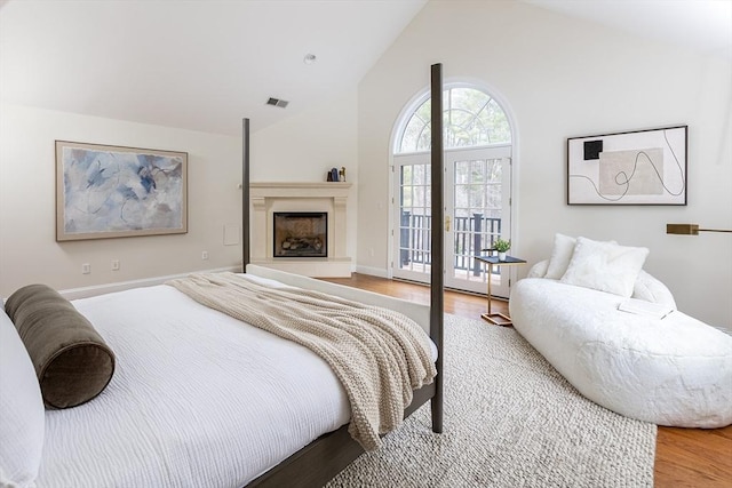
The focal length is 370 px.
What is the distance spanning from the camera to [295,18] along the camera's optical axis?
4.14 m

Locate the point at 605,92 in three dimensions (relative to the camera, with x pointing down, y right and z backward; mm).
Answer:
(-1518, 2391, -3689)

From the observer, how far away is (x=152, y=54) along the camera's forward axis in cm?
387

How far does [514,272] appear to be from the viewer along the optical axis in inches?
174

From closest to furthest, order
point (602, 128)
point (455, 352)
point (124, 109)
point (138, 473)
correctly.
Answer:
point (138, 473)
point (455, 352)
point (602, 128)
point (124, 109)

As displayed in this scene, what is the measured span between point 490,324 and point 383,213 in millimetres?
2666

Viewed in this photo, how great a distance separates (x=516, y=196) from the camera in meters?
4.34

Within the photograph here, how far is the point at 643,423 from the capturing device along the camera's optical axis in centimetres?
197

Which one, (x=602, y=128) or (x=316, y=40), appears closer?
(x=602, y=128)

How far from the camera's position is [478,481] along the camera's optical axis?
1553 millimetres

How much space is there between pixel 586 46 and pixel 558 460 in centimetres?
391

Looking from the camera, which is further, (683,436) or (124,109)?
(124,109)

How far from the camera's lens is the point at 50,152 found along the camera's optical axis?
13.3 ft

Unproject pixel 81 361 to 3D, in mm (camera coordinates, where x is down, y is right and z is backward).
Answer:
(325, -783, -1019)

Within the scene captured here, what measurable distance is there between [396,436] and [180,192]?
459cm

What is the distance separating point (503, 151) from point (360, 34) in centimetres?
243

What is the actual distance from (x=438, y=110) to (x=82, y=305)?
213 centimetres

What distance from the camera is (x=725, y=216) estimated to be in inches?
124

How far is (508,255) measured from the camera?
4.39 metres

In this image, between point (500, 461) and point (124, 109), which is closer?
point (500, 461)

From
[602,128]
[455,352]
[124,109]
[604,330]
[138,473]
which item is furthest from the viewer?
[124,109]

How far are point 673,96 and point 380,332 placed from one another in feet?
12.1

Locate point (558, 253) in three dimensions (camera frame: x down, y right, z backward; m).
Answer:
(0.09, 1.87, -3.59)
